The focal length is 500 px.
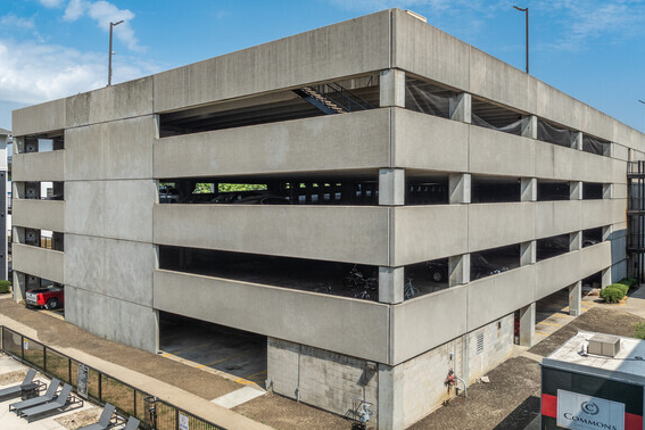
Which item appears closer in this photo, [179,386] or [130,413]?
[130,413]

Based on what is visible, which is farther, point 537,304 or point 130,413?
point 537,304

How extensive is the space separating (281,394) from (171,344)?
1010 cm

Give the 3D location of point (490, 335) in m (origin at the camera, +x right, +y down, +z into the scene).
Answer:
(7.67, 5.47, 22.57)

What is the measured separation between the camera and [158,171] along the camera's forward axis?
25.2m

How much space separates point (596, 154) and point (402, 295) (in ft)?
97.4

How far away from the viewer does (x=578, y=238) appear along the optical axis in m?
33.1

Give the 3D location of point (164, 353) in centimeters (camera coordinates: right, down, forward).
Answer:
(-820, 717, 2559)

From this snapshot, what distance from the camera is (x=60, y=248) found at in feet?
125

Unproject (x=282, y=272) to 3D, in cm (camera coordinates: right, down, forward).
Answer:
(-222, 321, 2763)

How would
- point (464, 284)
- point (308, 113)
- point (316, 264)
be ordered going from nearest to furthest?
point (464, 284)
point (308, 113)
point (316, 264)

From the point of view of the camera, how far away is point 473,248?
21104mm

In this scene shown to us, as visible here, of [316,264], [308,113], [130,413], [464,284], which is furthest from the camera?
[316,264]

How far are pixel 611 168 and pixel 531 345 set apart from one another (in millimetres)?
19906

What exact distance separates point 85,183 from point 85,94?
17.3ft

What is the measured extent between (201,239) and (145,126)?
24.1ft

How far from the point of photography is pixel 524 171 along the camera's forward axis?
25.2m

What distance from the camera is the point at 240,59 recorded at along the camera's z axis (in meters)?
21.1

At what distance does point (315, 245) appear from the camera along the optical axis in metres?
18.4

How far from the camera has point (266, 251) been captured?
20087 millimetres

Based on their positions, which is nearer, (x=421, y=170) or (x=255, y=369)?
(x=421, y=170)

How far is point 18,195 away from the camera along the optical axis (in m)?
36.9

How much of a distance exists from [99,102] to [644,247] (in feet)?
143
